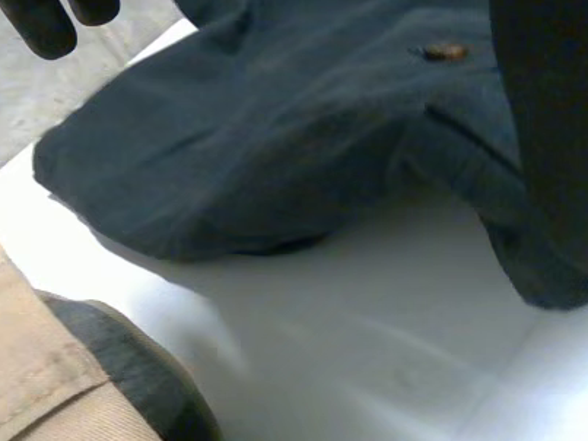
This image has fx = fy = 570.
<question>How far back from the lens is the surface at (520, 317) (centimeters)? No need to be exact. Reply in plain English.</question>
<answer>From where the picture was taken, the surface at (520, 317) is about 19 cm away.</answer>
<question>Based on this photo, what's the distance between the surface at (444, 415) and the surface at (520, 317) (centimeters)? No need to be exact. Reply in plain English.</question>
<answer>distance from the surface at (444, 415) to the surface at (520, 317) is roughly 4 cm</answer>
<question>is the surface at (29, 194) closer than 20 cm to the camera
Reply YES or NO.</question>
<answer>NO</answer>
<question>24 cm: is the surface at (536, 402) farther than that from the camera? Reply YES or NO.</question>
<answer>NO</answer>
